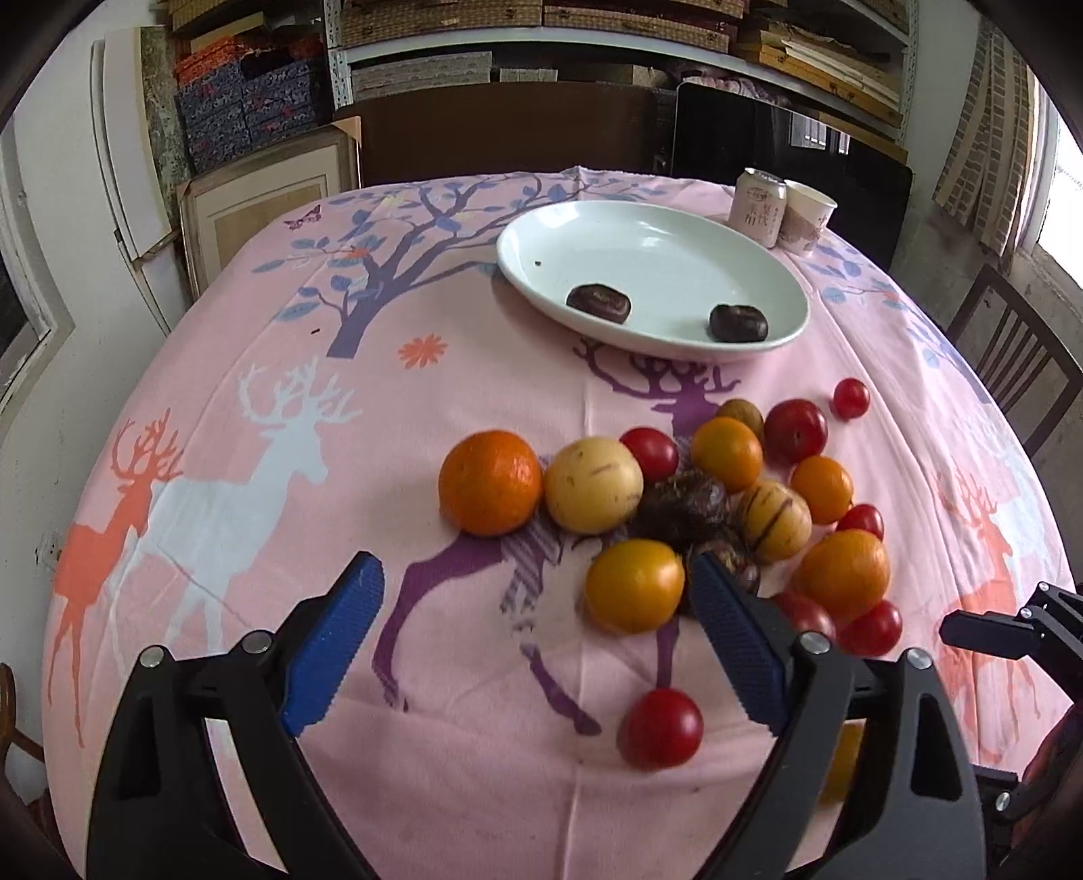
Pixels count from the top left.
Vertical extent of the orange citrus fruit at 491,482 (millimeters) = 37
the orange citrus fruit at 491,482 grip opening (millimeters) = 43
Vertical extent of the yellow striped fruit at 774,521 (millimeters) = 36
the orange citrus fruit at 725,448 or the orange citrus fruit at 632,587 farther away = orange citrus fruit at 725,448
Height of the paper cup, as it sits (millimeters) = 82
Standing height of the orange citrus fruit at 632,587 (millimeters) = 33
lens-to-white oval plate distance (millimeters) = 338
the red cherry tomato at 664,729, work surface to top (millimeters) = 24
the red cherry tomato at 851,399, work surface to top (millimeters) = 22
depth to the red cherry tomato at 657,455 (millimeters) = 185
